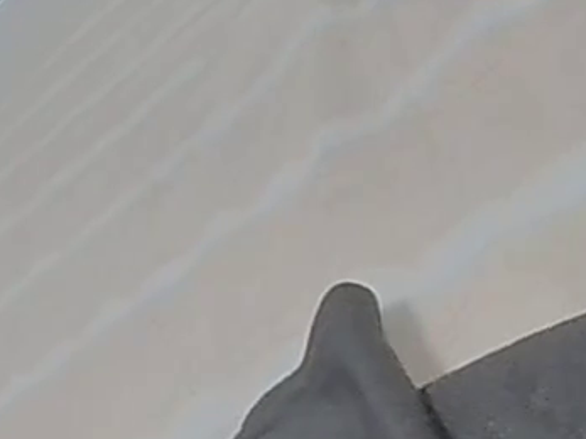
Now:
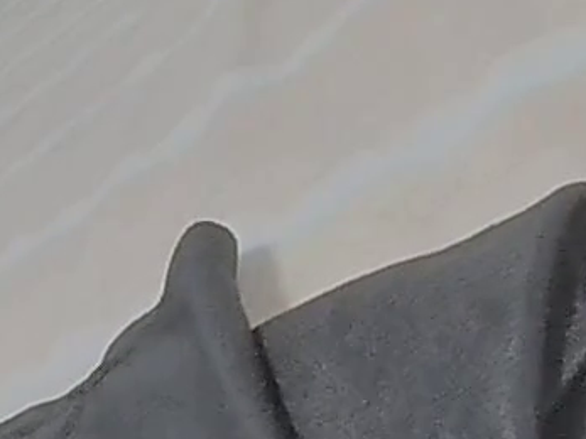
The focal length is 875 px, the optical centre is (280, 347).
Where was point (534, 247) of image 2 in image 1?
out of view
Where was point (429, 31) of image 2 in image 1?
[538, 73]
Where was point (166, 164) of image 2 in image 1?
[268, 219]
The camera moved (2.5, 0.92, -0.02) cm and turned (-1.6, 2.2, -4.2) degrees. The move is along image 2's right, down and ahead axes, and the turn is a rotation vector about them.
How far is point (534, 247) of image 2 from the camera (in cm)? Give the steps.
Same point in image 1: out of view, so can't triangulate
Estimated depth ~ 12.5 cm
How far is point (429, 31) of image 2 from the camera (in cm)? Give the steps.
Same point in image 1: (538, 73)
Lens distortion: too large to triangulate
Estimated depth ~ 21.3 cm
